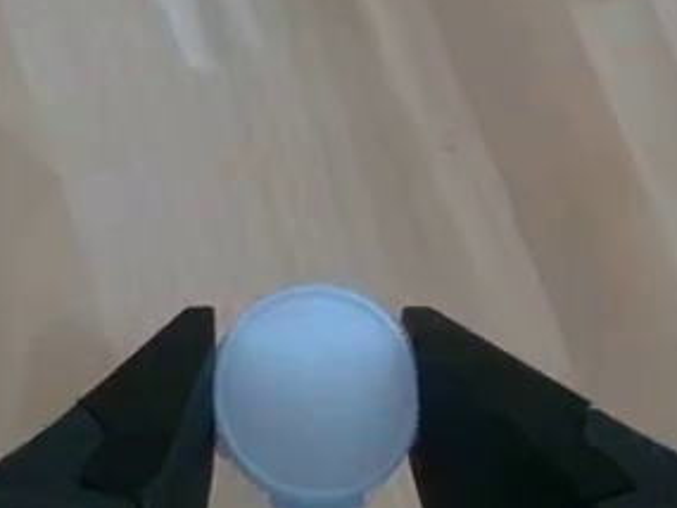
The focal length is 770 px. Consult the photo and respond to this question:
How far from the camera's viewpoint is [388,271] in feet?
0.595

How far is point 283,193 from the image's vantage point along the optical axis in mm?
178

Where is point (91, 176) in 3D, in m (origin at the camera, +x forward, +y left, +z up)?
(0.165, 0.055, 0.017)

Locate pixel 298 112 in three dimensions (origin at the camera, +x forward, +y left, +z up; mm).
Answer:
(182, 10, 34)

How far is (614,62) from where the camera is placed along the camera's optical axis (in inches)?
10.56

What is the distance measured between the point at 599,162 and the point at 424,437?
0.185 m

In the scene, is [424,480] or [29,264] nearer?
[424,480]

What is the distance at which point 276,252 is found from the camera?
17.4 cm

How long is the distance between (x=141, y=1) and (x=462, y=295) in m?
0.102

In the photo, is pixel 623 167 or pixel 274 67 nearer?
pixel 274 67

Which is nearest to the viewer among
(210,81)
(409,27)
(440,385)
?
(440,385)

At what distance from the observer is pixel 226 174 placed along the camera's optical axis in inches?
6.86

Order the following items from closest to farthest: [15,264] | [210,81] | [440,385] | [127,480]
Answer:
[127,480] → [440,385] → [15,264] → [210,81]

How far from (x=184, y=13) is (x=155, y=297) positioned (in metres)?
0.069

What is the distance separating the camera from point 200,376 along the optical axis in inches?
3.47

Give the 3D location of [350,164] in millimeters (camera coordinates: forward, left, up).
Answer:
(184, -2, 21)

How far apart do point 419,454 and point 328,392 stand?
0.014 m

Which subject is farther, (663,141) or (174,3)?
(663,141)

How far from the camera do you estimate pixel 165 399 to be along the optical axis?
0.079 metres

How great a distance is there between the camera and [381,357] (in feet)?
0.322

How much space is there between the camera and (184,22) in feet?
0.585

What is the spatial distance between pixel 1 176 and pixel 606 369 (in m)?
0.181

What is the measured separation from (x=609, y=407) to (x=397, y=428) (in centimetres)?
16.3
